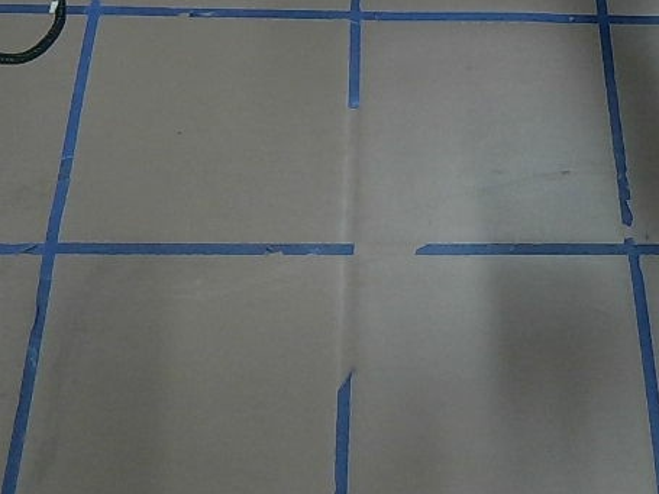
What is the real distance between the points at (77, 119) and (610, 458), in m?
0.538
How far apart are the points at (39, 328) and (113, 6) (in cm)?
31.4
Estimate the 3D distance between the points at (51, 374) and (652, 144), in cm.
54.3
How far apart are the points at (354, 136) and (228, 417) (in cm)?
26.3
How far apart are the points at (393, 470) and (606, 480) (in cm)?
16.2
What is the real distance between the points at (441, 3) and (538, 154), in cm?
18.5
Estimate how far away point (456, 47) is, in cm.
95.3
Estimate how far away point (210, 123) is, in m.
0.906
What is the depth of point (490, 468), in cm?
76.8
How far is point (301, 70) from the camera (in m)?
0.941
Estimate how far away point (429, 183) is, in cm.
88.6
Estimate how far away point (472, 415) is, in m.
0.793
